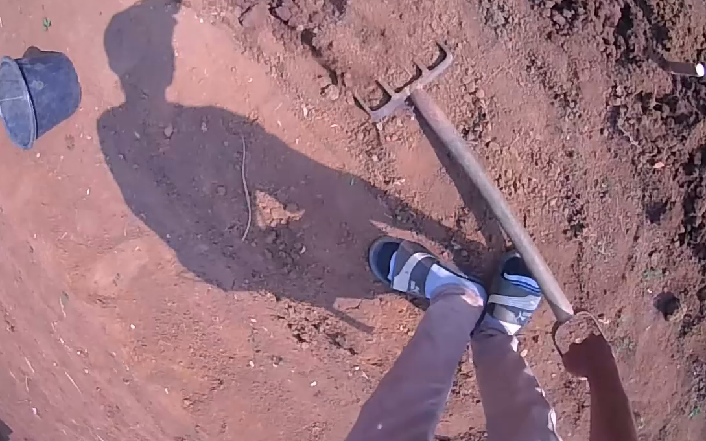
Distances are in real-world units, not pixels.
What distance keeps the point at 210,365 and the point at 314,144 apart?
925 mm

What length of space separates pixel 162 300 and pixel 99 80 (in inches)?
30.02

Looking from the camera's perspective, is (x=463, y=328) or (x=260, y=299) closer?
(x=463, y=328)

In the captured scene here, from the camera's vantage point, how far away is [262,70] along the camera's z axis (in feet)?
2.548

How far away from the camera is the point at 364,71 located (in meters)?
0.697

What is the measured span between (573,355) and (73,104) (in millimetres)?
1524

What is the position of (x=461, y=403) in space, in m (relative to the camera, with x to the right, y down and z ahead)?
(0.306, 0.506, 0.994)

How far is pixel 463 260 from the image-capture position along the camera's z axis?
2.689ft

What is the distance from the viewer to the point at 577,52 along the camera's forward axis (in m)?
0.607

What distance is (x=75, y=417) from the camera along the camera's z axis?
1.981 meters

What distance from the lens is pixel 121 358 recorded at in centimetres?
131.1

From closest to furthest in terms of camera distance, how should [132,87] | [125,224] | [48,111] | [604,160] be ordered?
[604,160]
[132,87]
[48,111]
[125,224]

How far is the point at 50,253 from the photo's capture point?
3.893ft

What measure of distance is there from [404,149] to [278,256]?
0.387 metres

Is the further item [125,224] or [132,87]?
[125,224]

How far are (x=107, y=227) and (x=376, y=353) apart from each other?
0.984 m

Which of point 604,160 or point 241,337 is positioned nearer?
point 604,160

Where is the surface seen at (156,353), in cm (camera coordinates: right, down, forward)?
(-70.5, 47.8, 125.0)

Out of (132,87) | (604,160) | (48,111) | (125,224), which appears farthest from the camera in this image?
(125,224)

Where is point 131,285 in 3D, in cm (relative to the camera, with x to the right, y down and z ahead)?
(-77.8, 22.8, 123.4)

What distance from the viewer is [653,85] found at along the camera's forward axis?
57.3cm

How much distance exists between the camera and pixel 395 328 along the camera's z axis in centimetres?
91.9

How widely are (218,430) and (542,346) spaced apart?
1172mm
